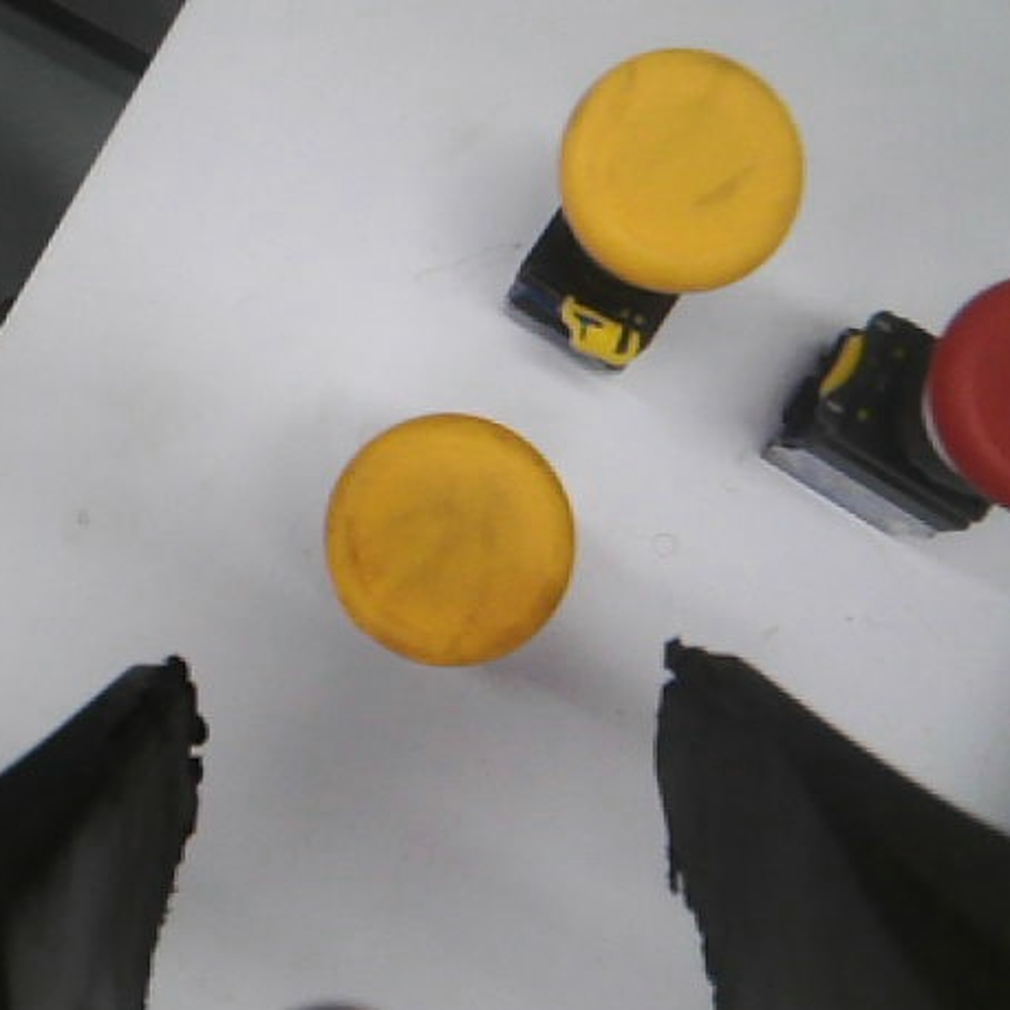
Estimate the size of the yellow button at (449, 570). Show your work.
Real span ≈ 3.7 cm
Edge pixels: (449, 415), (449, 664)
Span in pixels = 664 - 415 = 249 px
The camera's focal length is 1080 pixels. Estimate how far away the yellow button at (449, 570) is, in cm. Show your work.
Depth = focal length × real span / span in pixels = 1080 × 3.7 / 249 = 16.0 cm
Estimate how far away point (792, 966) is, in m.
0.09
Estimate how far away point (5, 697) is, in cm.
23.2
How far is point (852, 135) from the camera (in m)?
0.25
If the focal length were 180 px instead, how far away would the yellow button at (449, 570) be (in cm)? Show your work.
Depth = focal length × real span / span in pixels = 180 × 3.7 / 249 = 2.7 cm
